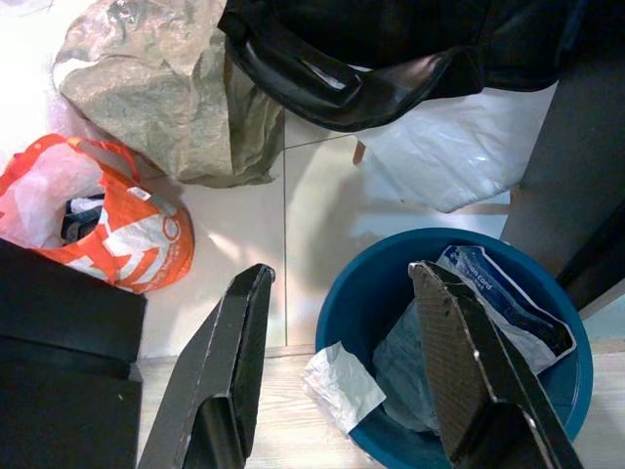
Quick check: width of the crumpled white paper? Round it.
10 centimeters
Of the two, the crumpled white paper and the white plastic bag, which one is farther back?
the white plastic bag
